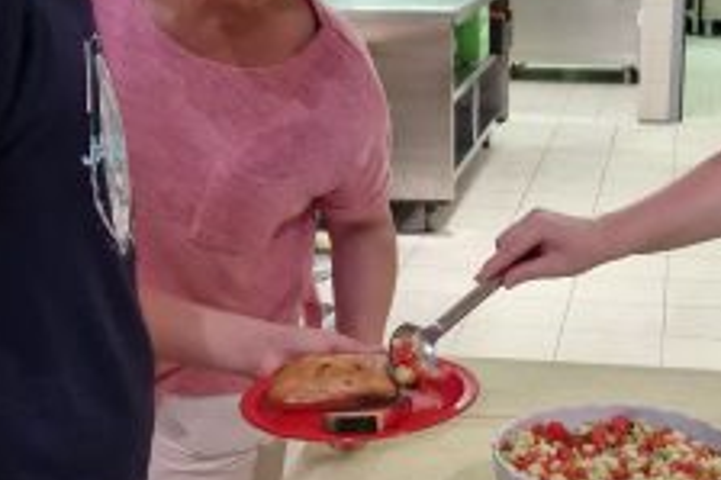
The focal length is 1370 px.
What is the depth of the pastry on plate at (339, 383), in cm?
127.1
